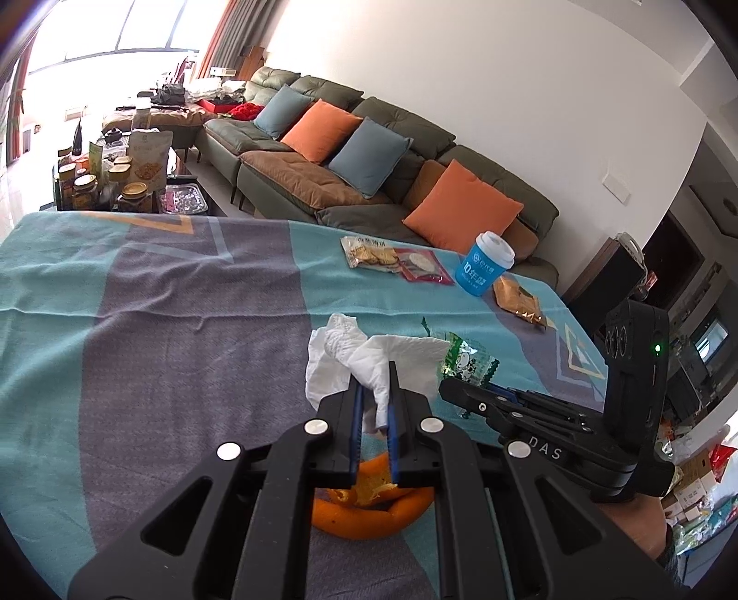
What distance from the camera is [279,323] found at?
0.642ft

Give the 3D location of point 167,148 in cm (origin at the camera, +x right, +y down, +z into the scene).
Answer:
(-66.3, -48.9, 64.6)

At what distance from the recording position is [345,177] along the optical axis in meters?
1.439

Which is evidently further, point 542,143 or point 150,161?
point 542,143

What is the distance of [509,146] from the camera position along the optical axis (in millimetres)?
1340

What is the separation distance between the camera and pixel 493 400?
0.530ft

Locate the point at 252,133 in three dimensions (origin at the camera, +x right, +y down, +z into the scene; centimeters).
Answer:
(-79.0, -109.5, 152.4)

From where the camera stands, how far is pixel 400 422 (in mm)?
80

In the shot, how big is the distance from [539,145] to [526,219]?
0.515 m

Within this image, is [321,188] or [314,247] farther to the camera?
[321,188]

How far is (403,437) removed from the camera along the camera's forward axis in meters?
0.074

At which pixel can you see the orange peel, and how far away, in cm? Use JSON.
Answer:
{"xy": [369, 513], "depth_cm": 10.9}

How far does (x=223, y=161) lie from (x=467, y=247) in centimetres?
151.9

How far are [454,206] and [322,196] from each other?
1.942 feet

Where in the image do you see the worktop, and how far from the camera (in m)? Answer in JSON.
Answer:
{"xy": [162, 333], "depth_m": 0.143}

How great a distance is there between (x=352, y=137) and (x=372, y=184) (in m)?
0.352

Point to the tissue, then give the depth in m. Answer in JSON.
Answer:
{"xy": [365, 365], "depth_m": 0.112}

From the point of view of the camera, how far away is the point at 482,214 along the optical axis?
1158mm

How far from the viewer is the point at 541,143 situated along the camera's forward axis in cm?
122.7
